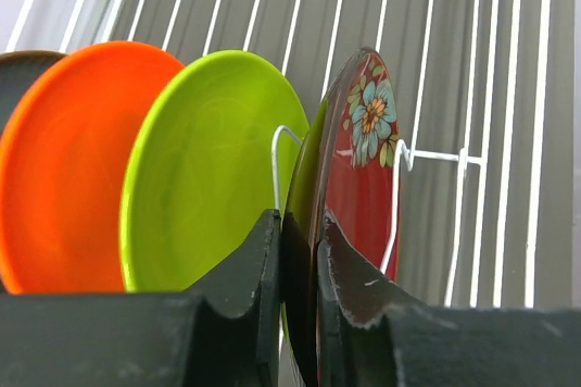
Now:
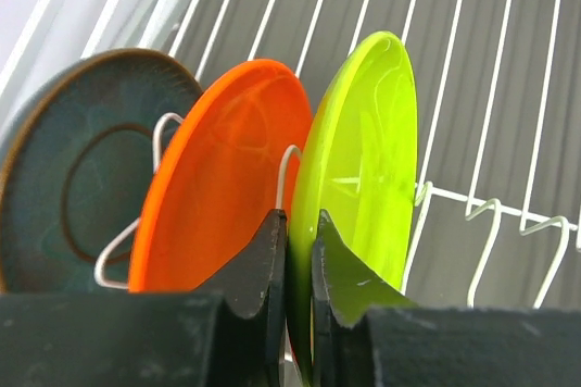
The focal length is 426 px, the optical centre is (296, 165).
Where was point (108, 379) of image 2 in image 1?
on the gripper
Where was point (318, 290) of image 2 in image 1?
on the gripper
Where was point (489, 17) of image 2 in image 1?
out of view
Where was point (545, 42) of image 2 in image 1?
out of view
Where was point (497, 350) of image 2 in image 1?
on the gripper
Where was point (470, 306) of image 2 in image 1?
on the gripper
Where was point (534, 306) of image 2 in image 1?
on the gripper
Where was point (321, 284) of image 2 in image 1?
on the gripper
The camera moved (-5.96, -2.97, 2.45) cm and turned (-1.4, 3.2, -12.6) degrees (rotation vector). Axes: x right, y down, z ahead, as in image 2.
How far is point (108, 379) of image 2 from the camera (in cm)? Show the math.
In image 1: it moves with the camera, so can't triangulate
Depth by eye ≈ 3.0 cm
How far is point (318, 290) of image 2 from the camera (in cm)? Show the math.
In image 1: it moves with the camera, so can't triangulate
Depth by eye ≈ 8.1 cm
